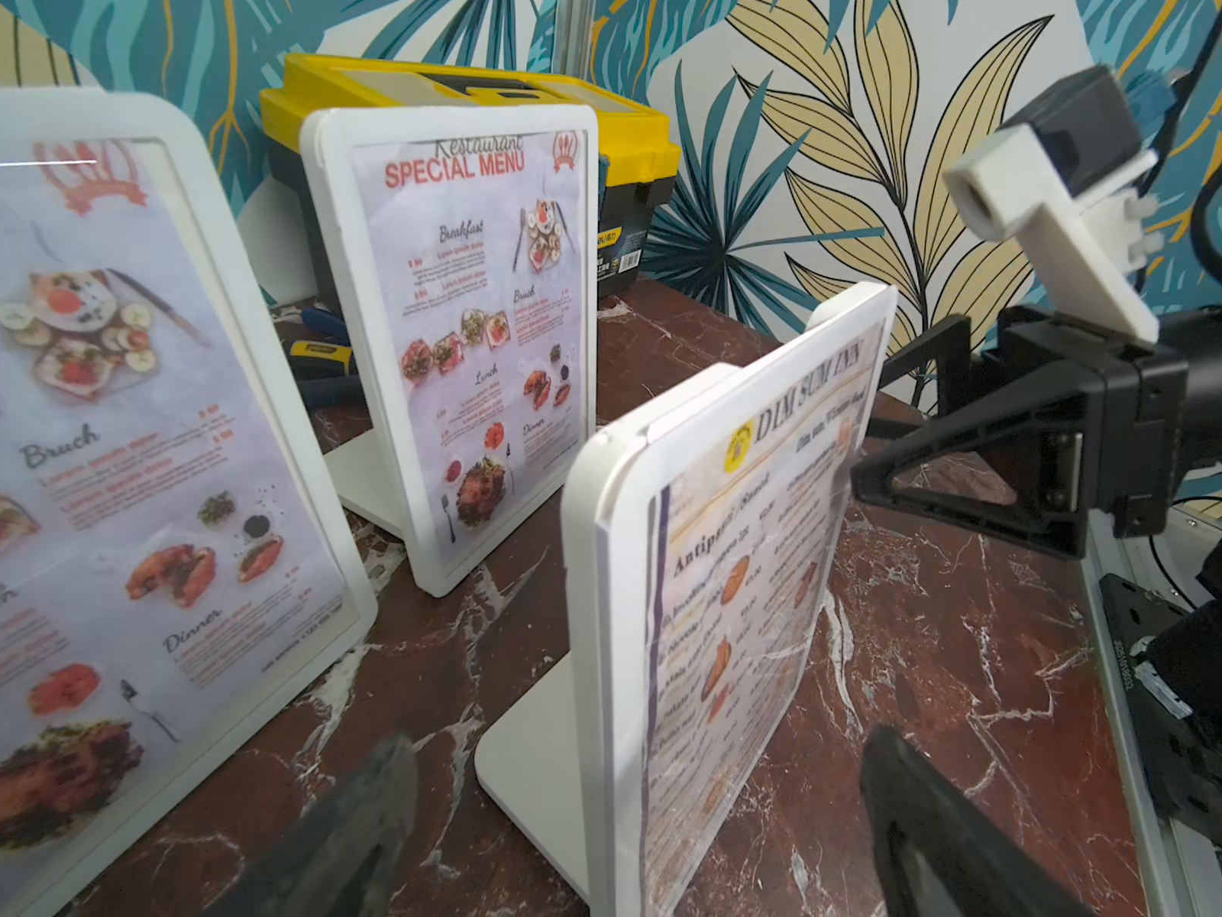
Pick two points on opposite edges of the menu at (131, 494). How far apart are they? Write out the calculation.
Real size ≈ 21.0 cm
Endpoints: (131, 142), (131, 793)
Size in the image = 793 - 142 = 651 px
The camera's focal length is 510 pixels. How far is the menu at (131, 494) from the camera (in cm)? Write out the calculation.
Distance from the camera = focal length · real size / size in the image = 510 · 21.0 / 651 = 16.5 cm
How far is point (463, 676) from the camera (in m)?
0.27
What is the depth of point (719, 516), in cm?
12.7
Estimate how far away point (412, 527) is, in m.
0.26
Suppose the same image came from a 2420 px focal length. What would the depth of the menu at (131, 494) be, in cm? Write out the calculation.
Distance from the camera = focal length · real size / size in the image = 2420 · 21.0 / 651 = 78.1 cm
